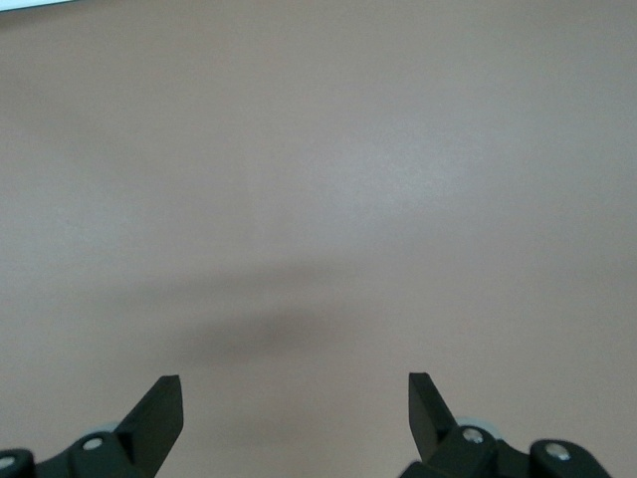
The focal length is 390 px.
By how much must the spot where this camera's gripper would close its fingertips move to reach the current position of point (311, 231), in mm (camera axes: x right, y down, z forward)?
(-3, -73, 392)

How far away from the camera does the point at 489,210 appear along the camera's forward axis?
53.9 cm

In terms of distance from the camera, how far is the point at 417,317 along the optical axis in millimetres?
554

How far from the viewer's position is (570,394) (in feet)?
1.799

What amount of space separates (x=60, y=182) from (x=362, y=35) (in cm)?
49.2

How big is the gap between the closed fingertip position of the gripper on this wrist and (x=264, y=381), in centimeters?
44.3

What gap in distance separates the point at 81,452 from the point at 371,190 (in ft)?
1.587

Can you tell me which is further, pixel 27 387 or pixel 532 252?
pixel 27 387

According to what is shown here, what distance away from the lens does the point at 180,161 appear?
559 mm

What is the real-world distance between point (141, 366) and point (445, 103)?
590mm

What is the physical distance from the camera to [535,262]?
540 mm

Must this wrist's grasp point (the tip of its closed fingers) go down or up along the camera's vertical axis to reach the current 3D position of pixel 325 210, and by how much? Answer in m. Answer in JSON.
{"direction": "up", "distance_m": 0.103}

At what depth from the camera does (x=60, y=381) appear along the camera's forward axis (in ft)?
1.938

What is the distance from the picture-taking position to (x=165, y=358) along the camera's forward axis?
579 millimetres

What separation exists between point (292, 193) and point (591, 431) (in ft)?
1.806

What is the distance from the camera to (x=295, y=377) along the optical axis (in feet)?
1.871

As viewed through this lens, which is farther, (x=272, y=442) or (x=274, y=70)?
(x=272, y=442)

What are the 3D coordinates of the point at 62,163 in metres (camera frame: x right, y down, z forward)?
(-0.385, -0.115, 0.569)

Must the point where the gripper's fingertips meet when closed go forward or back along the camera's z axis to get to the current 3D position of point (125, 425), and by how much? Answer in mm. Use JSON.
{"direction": "back", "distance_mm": 49}

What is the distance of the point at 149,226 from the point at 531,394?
60.9cm

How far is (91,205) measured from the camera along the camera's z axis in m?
0.570

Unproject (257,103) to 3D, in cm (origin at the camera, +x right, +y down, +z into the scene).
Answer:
(-9.1, -19.6, 54.7)

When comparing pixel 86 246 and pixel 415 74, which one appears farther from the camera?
pixel 86 246

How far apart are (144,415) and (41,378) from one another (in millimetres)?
627

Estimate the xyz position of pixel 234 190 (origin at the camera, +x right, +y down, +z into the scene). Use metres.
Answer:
(-0.125, -0.072, 0.557)
